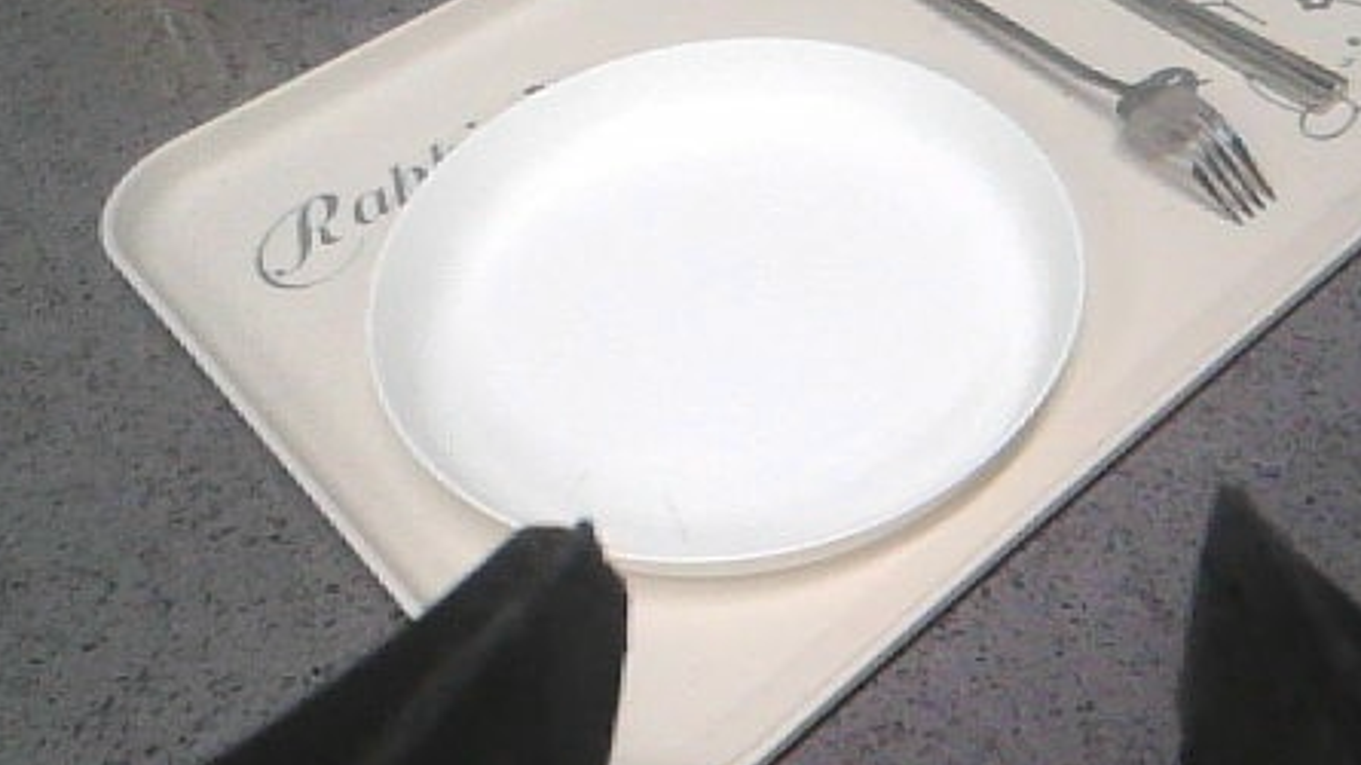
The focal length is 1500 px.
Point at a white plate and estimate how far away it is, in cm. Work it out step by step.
Location: (735, 298)
Edge pixels: (371, 306), (1081, 306)
Span in pixels = 1081 - 371 = 710 px
Physical span: about 18.1 cm
Depth = focal length * physical span / span in pixels = 1500 * 18.1 / 710 = 38.2 cm
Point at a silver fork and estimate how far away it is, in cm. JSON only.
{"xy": [1179, 130], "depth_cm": 43.6}
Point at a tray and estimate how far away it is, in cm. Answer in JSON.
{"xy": [246, 227], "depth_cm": 42.9}
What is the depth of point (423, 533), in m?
0.356
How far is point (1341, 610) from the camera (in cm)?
10.1
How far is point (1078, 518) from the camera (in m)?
0.359
